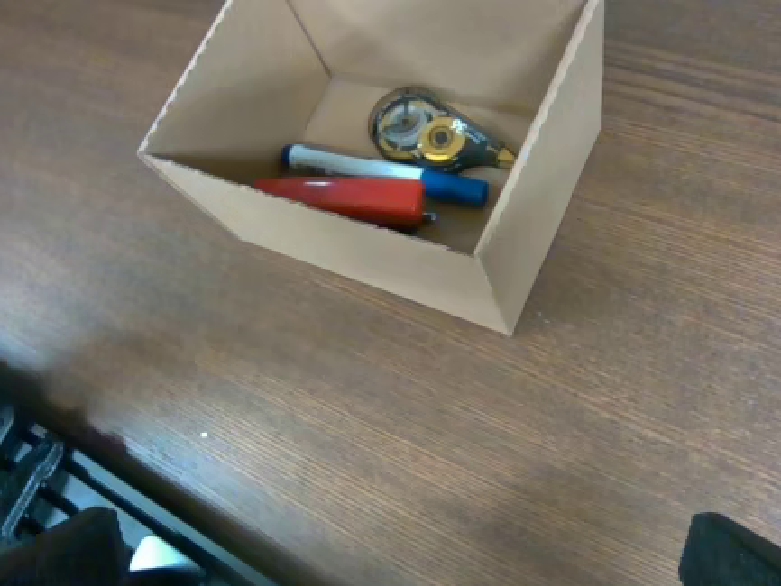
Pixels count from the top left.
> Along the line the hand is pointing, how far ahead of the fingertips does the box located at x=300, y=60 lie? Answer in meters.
About 0.331 m
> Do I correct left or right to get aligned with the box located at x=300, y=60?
Left
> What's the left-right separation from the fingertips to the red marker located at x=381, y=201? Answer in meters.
Left by 0.015 m
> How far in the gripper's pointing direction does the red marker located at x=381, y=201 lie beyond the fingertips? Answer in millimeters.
About 250 mm
